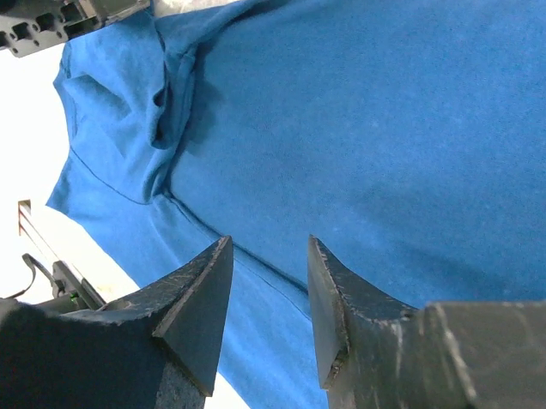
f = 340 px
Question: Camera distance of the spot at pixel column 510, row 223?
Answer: 5.6 in.

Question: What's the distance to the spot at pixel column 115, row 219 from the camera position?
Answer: 14.9 in.

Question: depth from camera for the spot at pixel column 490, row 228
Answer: 5.8 in.

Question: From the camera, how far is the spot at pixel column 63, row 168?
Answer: 17.4 in.

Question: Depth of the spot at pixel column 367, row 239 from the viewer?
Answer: 7.4 in.

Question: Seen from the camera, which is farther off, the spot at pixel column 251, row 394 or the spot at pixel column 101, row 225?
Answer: The spot at pixel column 101, row 225.

